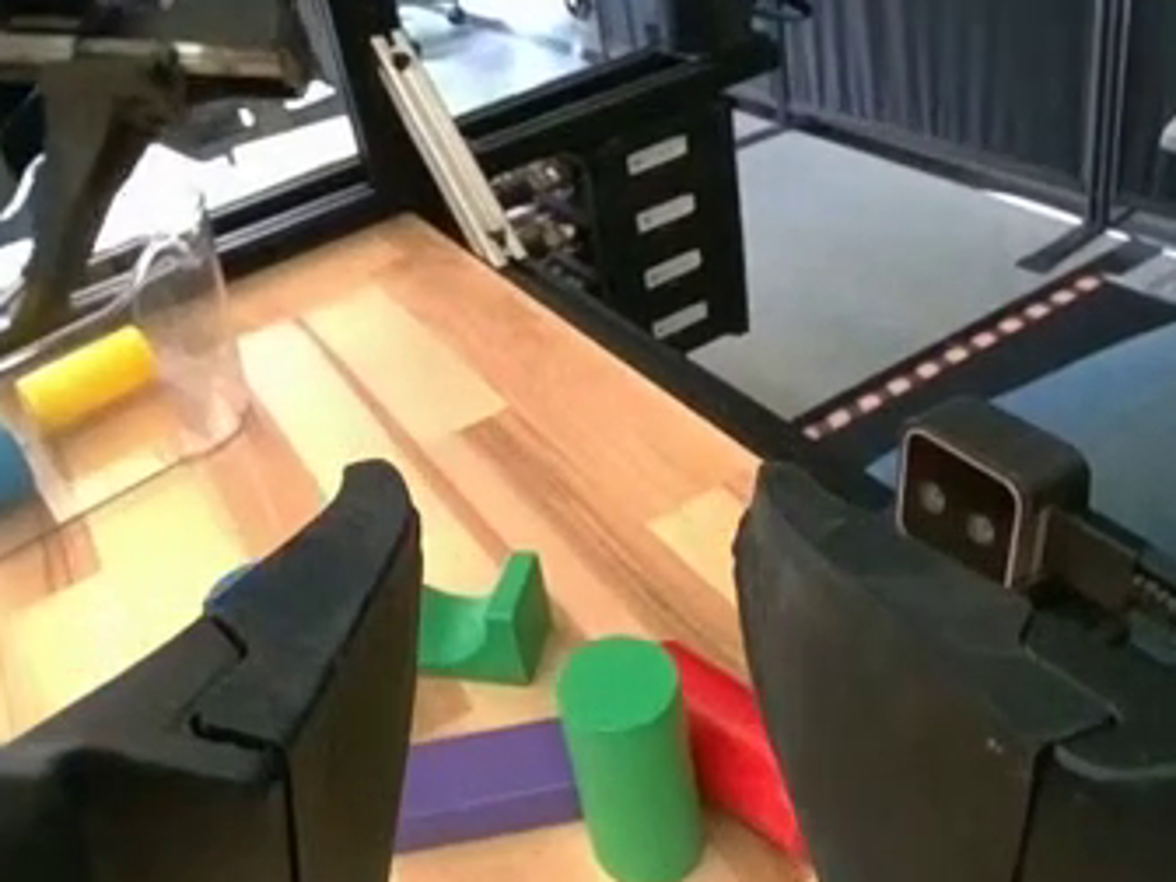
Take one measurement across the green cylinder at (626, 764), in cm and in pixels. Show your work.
Real span ≈ 2.6 cm
Edge pixels: (576, 773), (686, 754)
Span in pixels = √((686 - 576)² + (773 - 754)²) = 112 px
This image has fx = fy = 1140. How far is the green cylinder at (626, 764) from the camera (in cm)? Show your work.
Distance from the camera = focal length × real span / span in pixels = 1140 × 2.6 / 112 = 26.5 cm
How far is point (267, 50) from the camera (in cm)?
31.3
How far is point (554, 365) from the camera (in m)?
0.504
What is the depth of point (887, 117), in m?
2.478
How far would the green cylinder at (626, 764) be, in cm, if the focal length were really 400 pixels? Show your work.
Distance from the camera = focal length × real span / span in pixels = 400 × 2.6 / 112 = 9.3 cm
